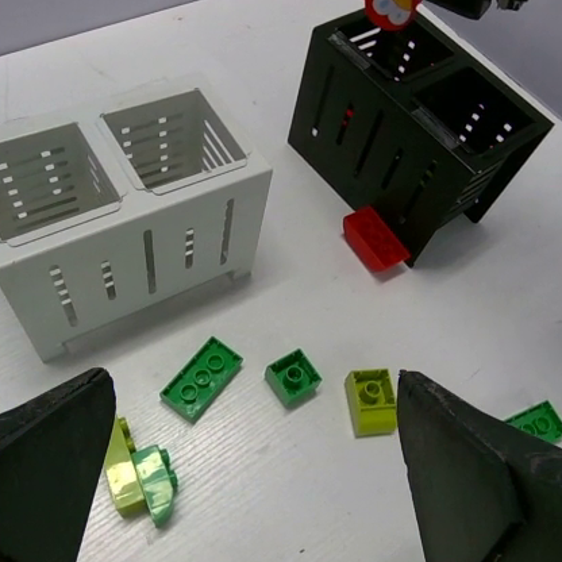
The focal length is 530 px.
Query: Would packing the yellow-green lego at pixel (370, 399) away shrink the tally of items left of the gripper in the camera's view?
Result: No.
Query: To look directly at the black box at pixel (419, 135), should a person sharing the camera's viewpoint turn left or right?
Result: Right.
Query: If the yellow-green lego at pixel (370, 399) were shoved to the left across the picture, would it head toward the edge or the middle?
Result: The middle.
